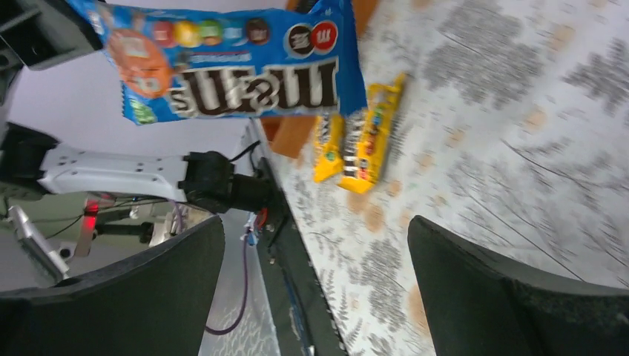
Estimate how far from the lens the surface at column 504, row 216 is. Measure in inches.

About 8.8 inches.

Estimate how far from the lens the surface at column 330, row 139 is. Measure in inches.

About 16.0 inches.

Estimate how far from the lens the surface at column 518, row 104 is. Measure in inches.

About 9.2 inches.

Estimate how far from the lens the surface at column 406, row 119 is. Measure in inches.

About 13.0 inches.

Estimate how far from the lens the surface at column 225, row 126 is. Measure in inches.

About 32.8 inches.

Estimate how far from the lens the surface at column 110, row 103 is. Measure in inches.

About 27.9 inches.

